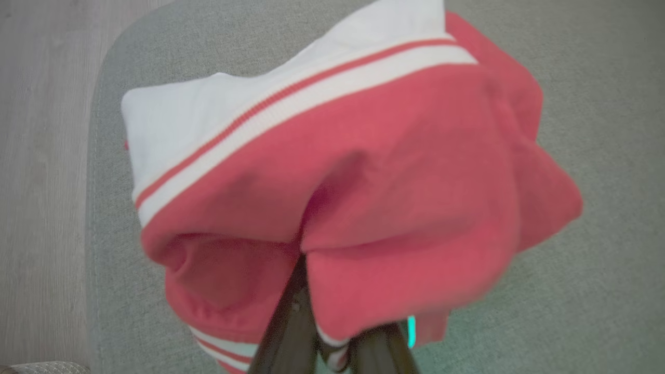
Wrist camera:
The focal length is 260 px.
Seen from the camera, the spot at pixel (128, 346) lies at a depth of 13.9 cm.
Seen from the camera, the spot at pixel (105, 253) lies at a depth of 15.9 cm.
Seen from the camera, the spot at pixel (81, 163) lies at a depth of 52.3 cm.
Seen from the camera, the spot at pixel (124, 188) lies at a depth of 17.4 cm.
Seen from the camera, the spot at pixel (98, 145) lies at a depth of 19.4 cm.
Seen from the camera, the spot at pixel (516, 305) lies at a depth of 16.2 cm.
